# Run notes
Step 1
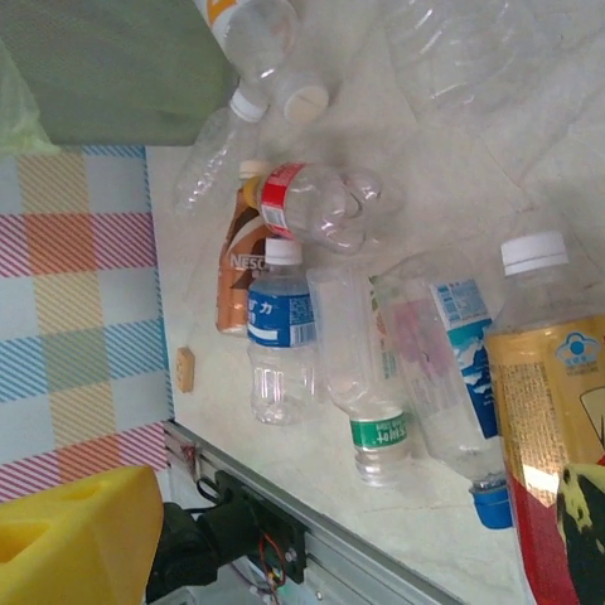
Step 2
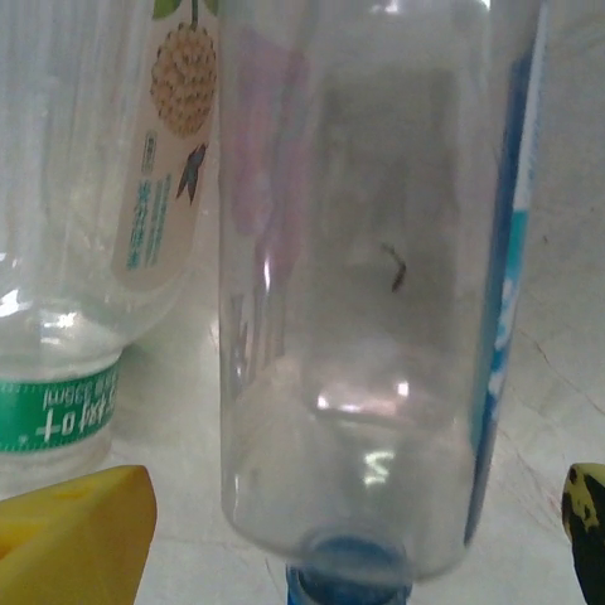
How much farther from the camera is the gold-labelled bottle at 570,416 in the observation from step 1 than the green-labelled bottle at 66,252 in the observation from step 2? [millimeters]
121 mm

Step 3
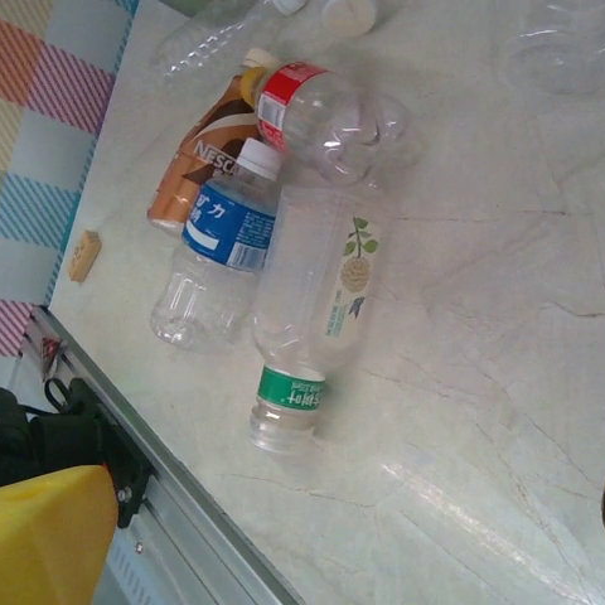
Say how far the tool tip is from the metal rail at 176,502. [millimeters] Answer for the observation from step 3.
385 mm

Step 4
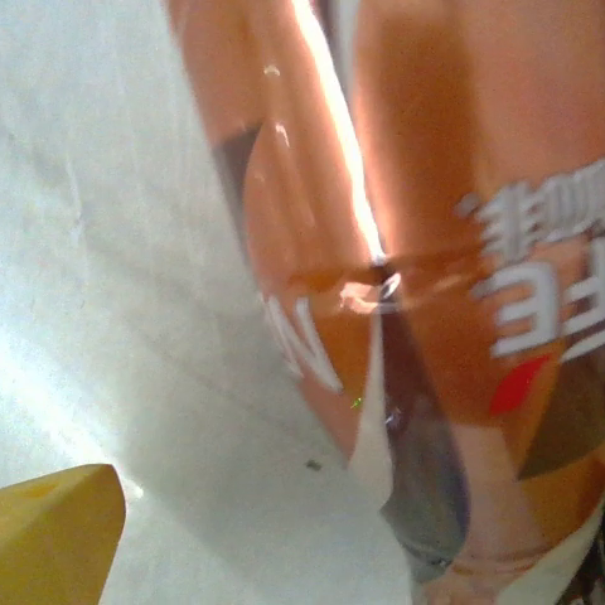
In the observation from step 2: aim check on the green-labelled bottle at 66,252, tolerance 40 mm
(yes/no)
No

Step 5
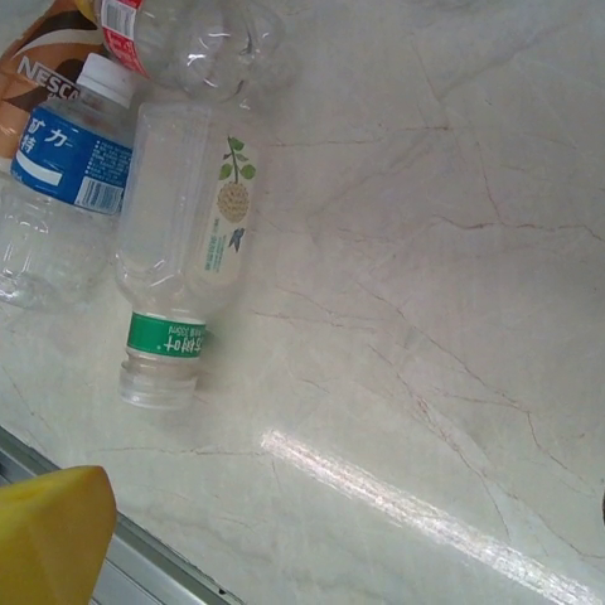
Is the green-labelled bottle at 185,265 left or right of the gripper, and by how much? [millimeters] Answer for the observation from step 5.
85 mm left

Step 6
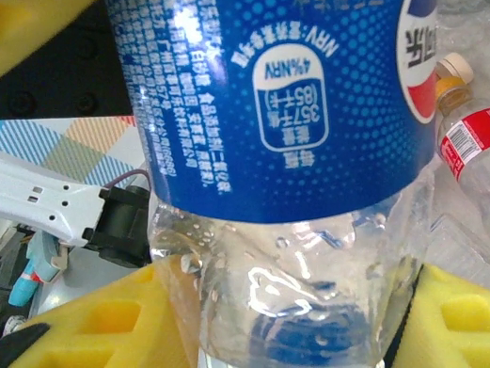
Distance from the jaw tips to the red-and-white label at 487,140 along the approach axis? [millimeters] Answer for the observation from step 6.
157 mm

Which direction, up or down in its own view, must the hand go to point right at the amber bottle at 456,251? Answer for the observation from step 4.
Up

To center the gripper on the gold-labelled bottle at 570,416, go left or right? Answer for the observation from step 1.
Right

